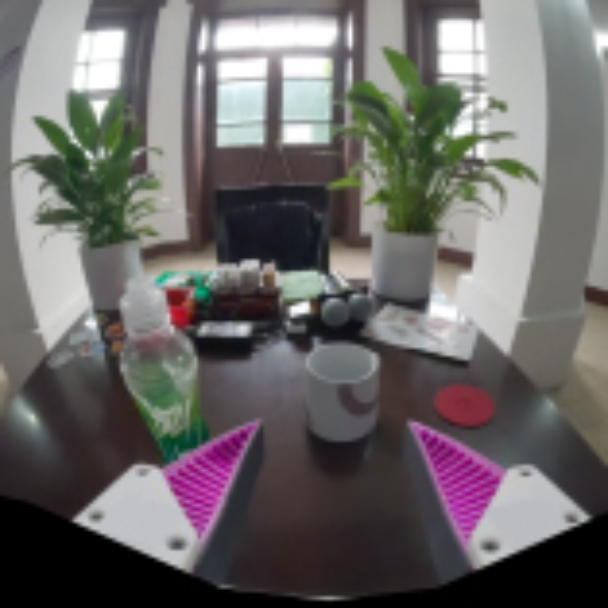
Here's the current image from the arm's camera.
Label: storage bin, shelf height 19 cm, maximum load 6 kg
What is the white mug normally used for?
Holding drinks
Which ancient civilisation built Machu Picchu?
The Inca
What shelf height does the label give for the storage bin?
The label gives a shelf height of 19 cm.
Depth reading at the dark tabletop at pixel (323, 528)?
282 mm.
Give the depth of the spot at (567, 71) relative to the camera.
735 mm.
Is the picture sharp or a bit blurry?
A bit blurry
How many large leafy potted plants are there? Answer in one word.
Two
